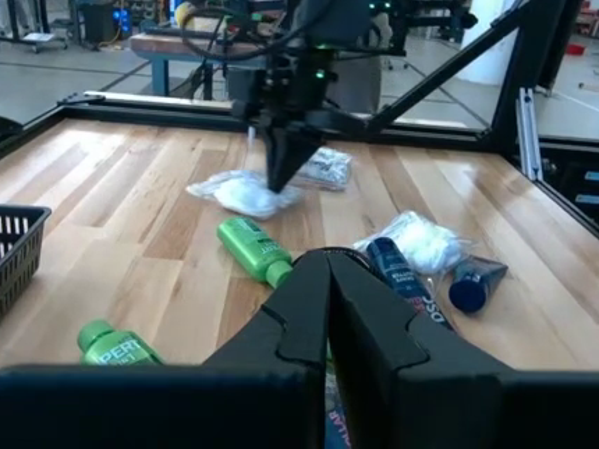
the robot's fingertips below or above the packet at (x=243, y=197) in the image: Below.
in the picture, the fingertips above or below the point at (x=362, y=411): Above.
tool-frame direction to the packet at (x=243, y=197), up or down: Down.
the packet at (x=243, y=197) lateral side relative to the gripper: Left.
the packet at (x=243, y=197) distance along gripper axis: 375 mm.
